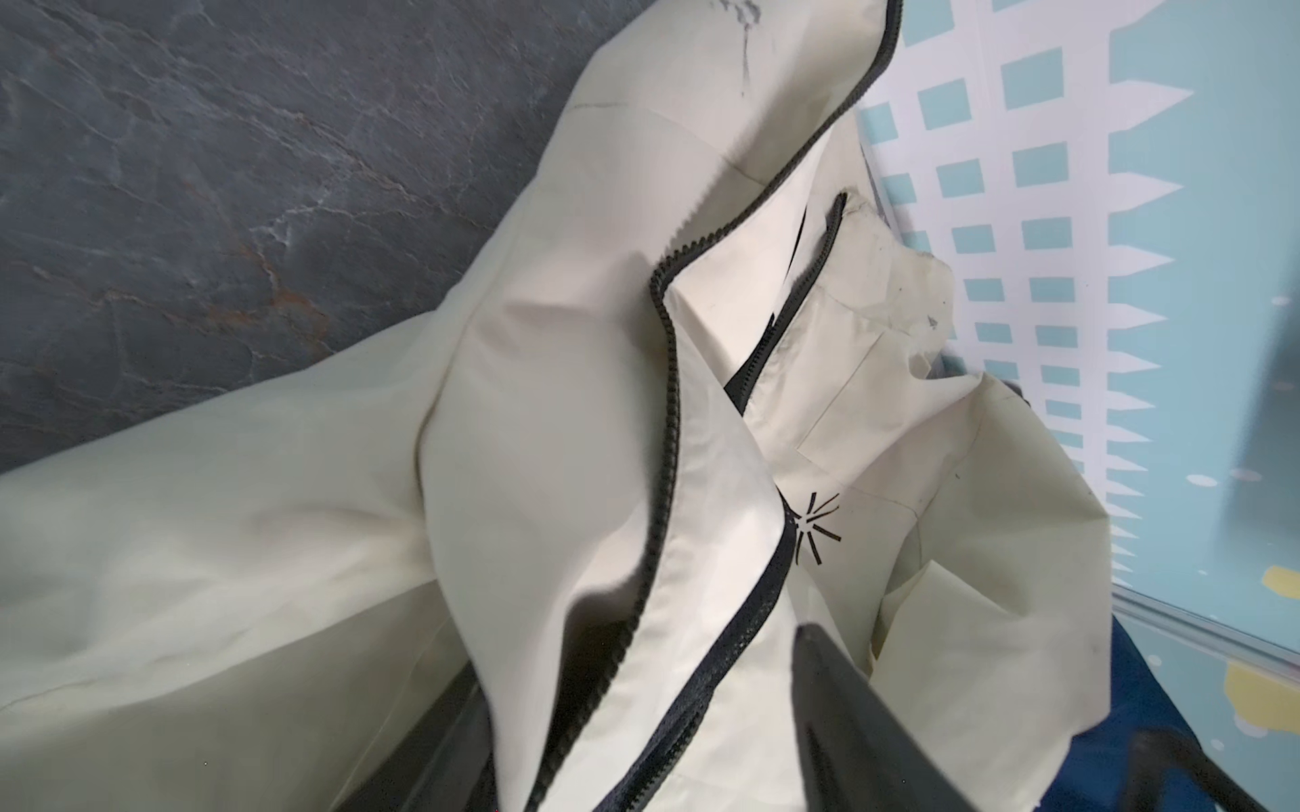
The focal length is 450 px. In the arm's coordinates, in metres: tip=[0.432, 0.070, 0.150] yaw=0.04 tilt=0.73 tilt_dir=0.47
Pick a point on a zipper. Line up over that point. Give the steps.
Zipper: at (674, 263)
Going straight down, the gripper lands at: (463, 473)
Error right in the image ≈ 0.048 m
Error up in the image ≈ 0.079 m
Image right, in the arm's axes = (cos(yaw), sin(yaw)) = (cos(0.04), sin(0.04)) = (0.999, 0.040)
Image up, in the arm's axes = (-sin(yaw), cos(yaw)) = (-0.040, 0.999)
Move = error right * image right + error up * image up = 0.048 * (0.999, 0.040) + 0.079 * (-0.040, 0.999) = (0.045, 0.081) m
Target = tip + move = (0.432, 0.070) + (0.045, 0.081) = (0.477, 0.151) m
Distance to move = sqrt(0.045^2 + 0.081^2) = 0.093 m
Lined up before the move (within 0.02 m)? 0.093 >= 0.02, so no
